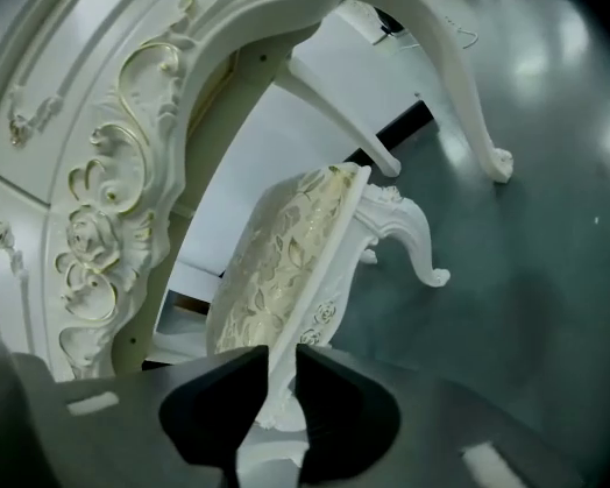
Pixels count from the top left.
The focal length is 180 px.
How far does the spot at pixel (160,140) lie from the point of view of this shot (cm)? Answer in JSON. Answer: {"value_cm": 7.2}
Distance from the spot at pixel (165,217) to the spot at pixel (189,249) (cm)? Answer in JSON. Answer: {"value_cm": 166.5}
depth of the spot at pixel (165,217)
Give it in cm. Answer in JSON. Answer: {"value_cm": 9.7}
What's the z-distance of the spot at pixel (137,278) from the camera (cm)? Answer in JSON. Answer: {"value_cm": 8.5}
